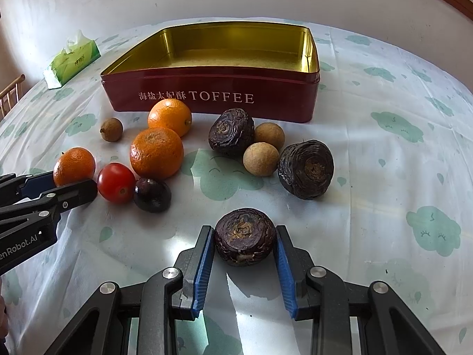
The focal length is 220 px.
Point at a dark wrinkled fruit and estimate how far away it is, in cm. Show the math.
Pixel: (245, 238)
Endpoints: (216, 249), (273, 224)
Apparent size = √((273 - 216)² + (249 - 224)²) = 62 px
Physical size ≈ 3.3 cm
Distance = focal length · physical size / apparent size = 220 · 3.3 / 62 = 11.7 cm
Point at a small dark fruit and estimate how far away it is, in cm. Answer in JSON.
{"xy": [152, 196], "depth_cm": 13.1}
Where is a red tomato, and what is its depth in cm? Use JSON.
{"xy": [115, 180], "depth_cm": 13.1}
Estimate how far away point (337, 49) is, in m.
0.316
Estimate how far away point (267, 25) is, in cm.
26.1
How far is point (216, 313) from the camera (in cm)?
10.3
